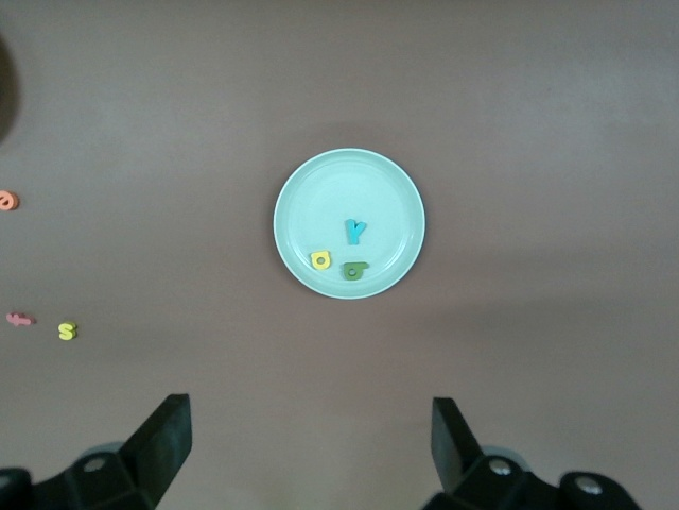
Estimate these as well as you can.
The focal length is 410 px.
Q: The green plate @ column 308, row 192: left or right of the hand?
A: left
Q: In the hand cam, gripper up or down to aim squarely at the green plate @ column 308, row 192?
A: up
Q: Robot, how far forward along the gripper's pointing direction is the green plate @ column 308, row 192 from your fingertips? Measure in centimeters. No need to be exact.
A: 39 cm
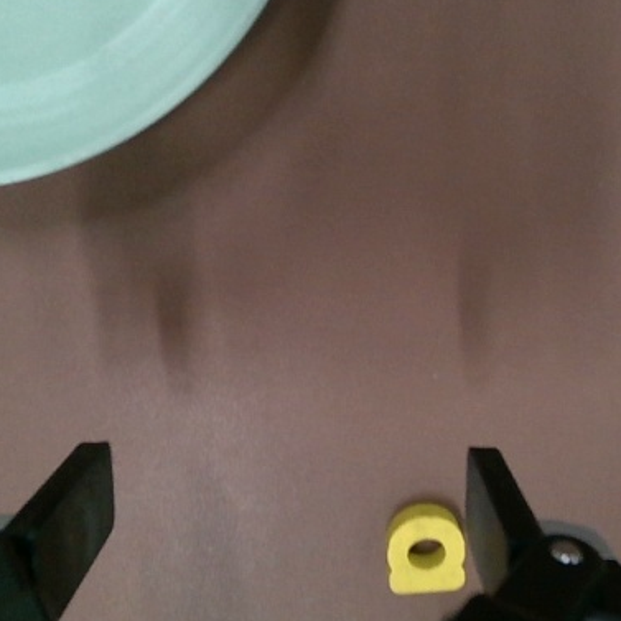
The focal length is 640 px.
Q: The green plate @ column 2, row 32: left or right of the hand?
A: left
Q: In the hand cam, gripper up or down to aim squarely at the green plate @ column 2, row 32?
A: up
